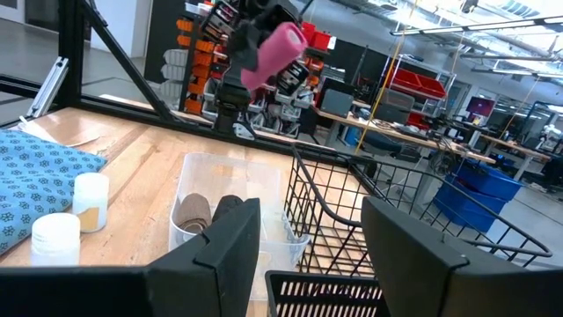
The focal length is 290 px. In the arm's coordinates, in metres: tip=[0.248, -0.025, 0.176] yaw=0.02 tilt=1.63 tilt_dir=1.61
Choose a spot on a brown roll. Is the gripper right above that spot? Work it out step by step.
Brown roll: pixel (193, 211)
Where the gripper would land: below the picture
Offset right in the picture ≈ -0.084 m
Offset up in the picture ≈ 0.202 m
Picture right, in the arm's axes = (cos(yaw), sin(yaw)) = (cos(0.02), sin(0.02)) = (1.000, 0.020)
Picture up, in the arm's axes = (-sin(yaw), cos(yaw)) = (-0.020, 1.000)
Move = offset right * picture right + offset up * picture up = -0.084 * (1.000, 0.020) + 0.202 * (-0.020, 1.000) = (-0.088, 0.200) m
Target = tip + move = (0.248, -0.025) + (-0.088, 0.200) = (0.160, 0.175) m
Length of the move = sqrt((-0.088)^2 + 0.200^2) = 0.219 m
Lined up (within 0.02 m)? 0.219 >= 0.02, so no
